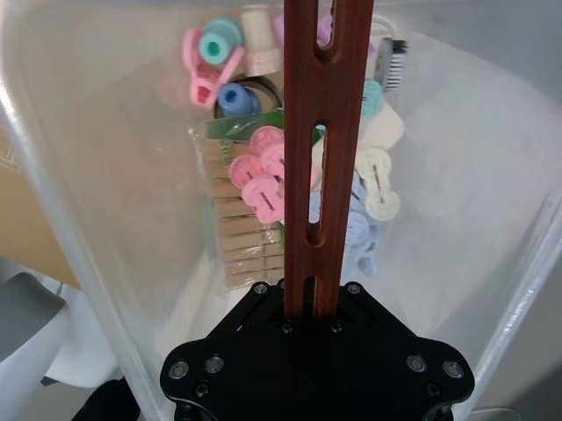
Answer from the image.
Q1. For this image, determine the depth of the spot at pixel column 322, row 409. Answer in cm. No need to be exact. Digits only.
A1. 9

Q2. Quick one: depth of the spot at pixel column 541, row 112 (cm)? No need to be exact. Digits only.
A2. 32

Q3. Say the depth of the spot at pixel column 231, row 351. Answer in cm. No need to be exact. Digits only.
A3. 11

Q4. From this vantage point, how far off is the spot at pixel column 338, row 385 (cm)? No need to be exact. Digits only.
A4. 10

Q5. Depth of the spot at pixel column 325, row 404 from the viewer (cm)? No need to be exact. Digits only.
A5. 10

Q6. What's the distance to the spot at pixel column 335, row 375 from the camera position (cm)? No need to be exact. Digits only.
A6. 10

